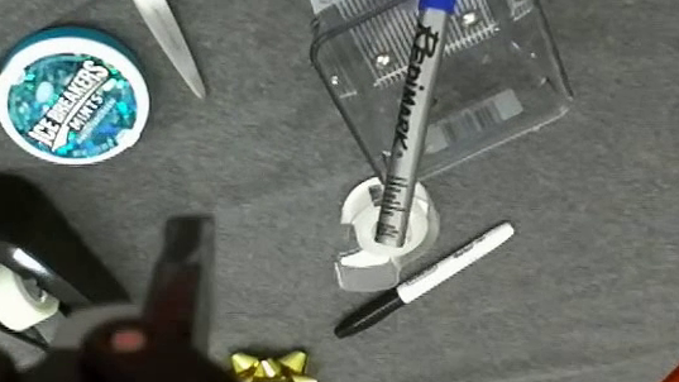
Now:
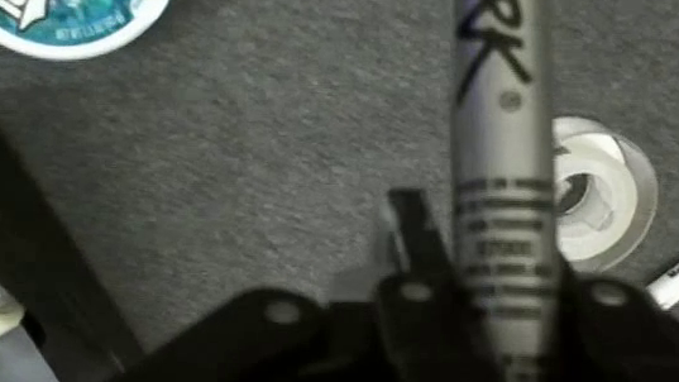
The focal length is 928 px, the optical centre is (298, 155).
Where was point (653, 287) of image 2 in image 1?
[444, 262]
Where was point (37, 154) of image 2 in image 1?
[62, 199]
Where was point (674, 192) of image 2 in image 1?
[460, 211]
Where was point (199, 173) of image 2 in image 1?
[160, 207]
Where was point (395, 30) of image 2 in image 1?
[281, 131]
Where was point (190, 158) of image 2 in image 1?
[155, 199]
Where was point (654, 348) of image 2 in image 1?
on the gripper
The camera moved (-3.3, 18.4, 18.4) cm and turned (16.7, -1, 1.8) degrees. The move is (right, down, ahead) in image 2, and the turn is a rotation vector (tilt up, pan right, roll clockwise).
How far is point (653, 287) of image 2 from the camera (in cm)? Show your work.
Match in image 1: (444, 262)
Lens distortion: small
With the camera's turn undone = (444, 262) rotated by (-16.7, 1, -1.8) degrees = (481, 549)
Shift in y = 549 - 287 = 262 px
Pixels from centre = 549 - 155 = 394 px
Depth = (focal length × move down - pixels from centre × move ahead) / shift = (928 × 18.4 - 394 × 18.4) / 262 = (17075.2 - 7249.6) / 262 = 9825.6 / 262 = 37.5 cm
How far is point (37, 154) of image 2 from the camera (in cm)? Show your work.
Match in image 1: (62, 199)
Lens distortion: small
With the camera's turn undone = (62, 199) rotated by (-16.7, 1, -1.8) degrees = (72, 489)
Shift in y = 489 - 154 = 335 px
Pixels from centre = 489 - 155 = 334 px
Depth = (focal length × move down - pixels from centre × move ahead) / shift = (928 × 18.4 - 334 × 18.4) / 335 = (17075.2 - 6145.6) / 335 = 10929.6 / 335 = 32.6 cm
